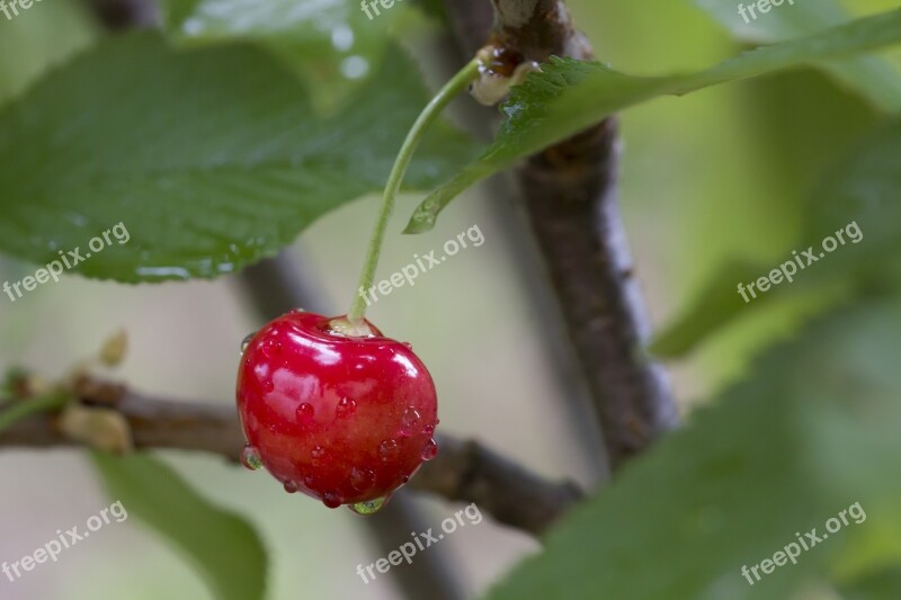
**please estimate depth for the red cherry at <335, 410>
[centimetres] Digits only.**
15.8

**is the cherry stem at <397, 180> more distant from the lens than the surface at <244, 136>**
no

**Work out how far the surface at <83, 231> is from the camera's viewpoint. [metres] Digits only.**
0.206

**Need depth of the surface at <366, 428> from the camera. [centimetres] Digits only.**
15.7

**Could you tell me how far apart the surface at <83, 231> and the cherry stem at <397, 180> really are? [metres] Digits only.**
0.063

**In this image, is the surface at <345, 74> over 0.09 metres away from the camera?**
yes

